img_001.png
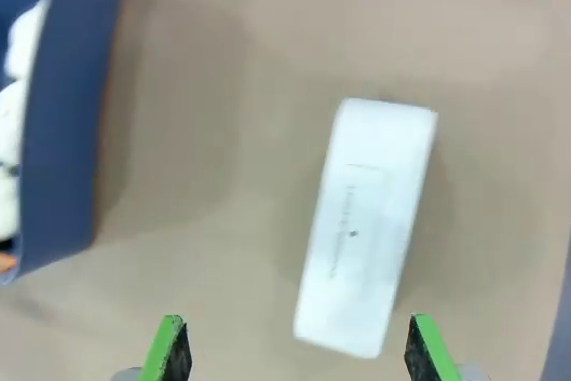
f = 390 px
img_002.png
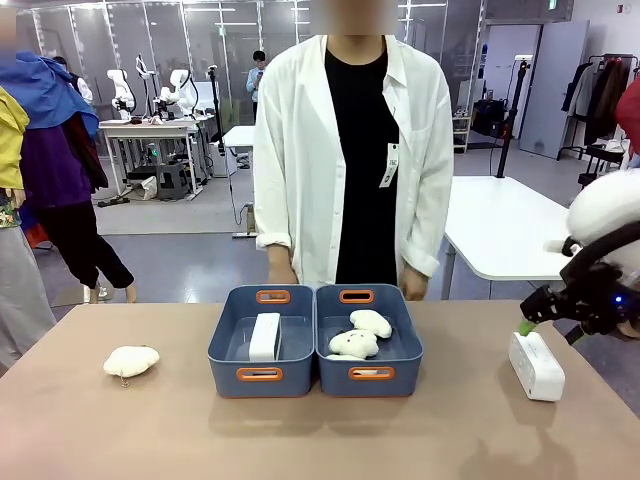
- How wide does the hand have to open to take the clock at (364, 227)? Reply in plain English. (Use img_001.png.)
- Roughly 0.046 m.
